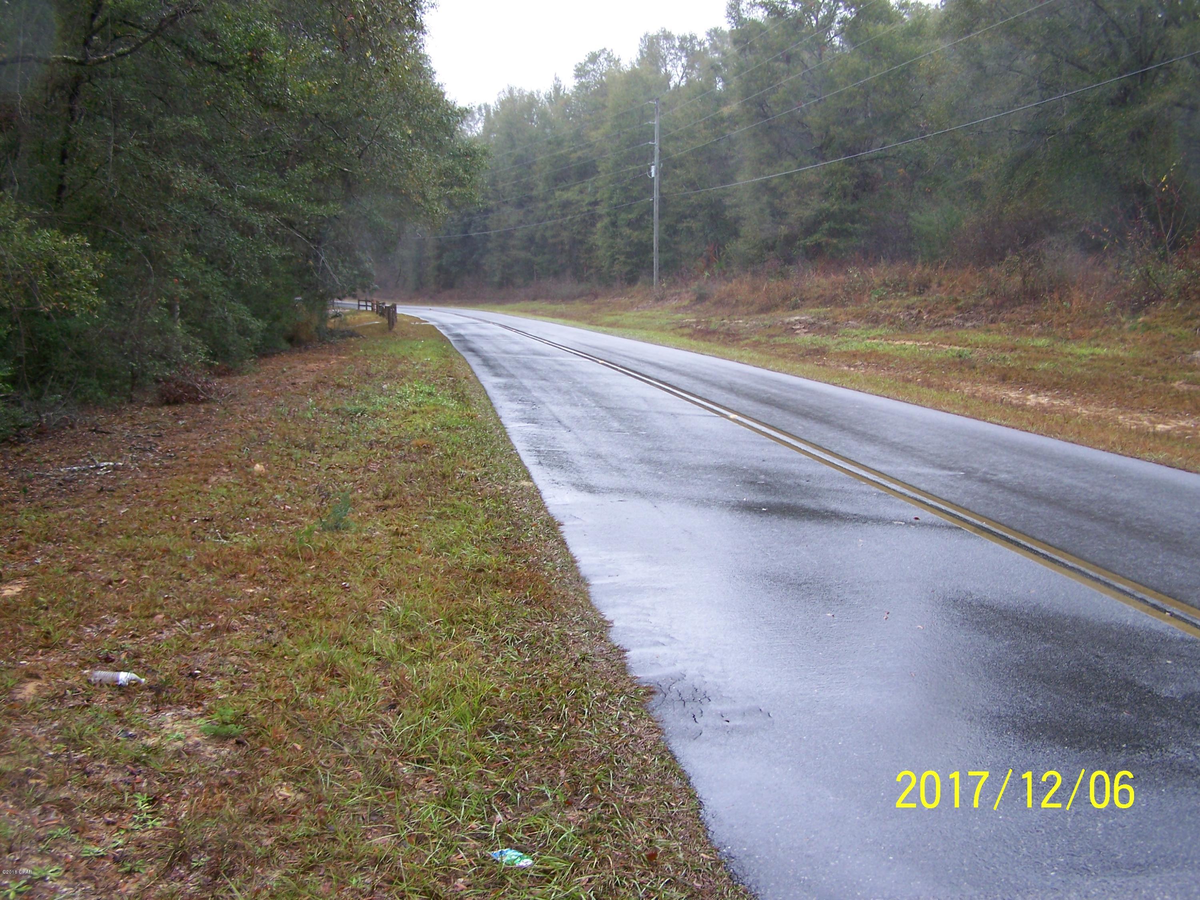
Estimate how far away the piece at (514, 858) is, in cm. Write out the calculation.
Edges: (490, 852), (533, 862)
True size ≈ 12.1 cm
Size in the image = √((533 − 490)² + (862 − 852)²) = 44 px
Focal length ≈ 1320 px
Depth = focal length × true size / size in the image = 1320 × 12.1 / 44 = 363.0 cm
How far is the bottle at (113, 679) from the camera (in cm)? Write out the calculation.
Edges: (88, 677), (144, 680)
True size ≈ 22.3 cm
Size in the image = √((144 − 88)² + (680 − 677)²) = 56 px
Depth = focal length × true size / size in the image = 1320 × 22.3 / 56 = 525.6 cm
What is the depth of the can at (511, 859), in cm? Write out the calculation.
Edges: (490, 853), (533, 862)
True size ≈ 12.0 cm
Size in the image = √((533 − 490)² + (862 − 853)²) = 44 px
Depth = focal length × true size / size in the image = 1320 × 12.0 / 44 = 360.0 cm
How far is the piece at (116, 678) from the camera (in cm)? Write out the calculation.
Edges: (88, 678), (145, 680)
True size ≈ 22.5 cm
Size in the image = √((145 − 88)² + (680 − 678)²) = 57 px
Depth = focal length × true size / size in the image = 1320 × 22.5 / 57 = 521.1 cm
